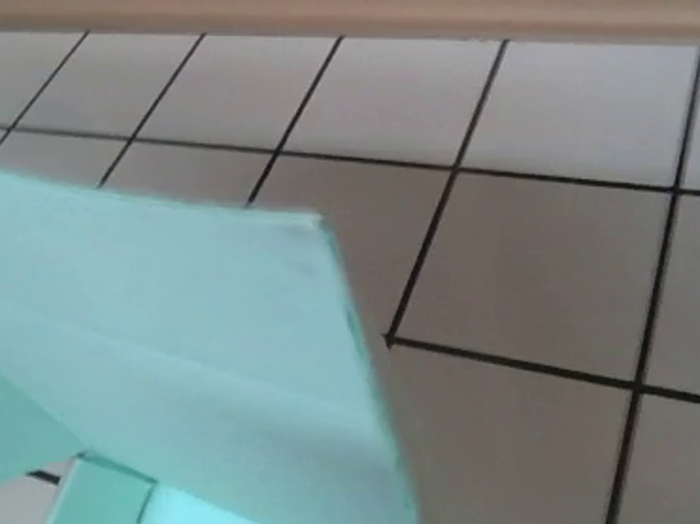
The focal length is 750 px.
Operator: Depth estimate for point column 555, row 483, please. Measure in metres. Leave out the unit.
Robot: 0.263
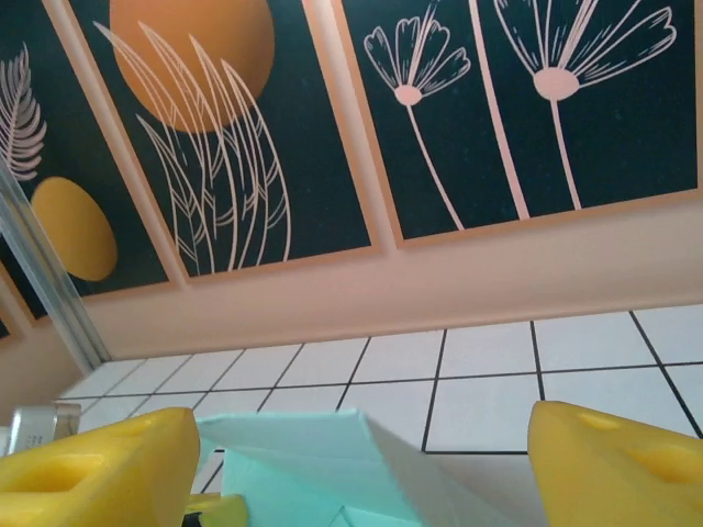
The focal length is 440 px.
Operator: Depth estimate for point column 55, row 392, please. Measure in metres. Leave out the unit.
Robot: 0.733
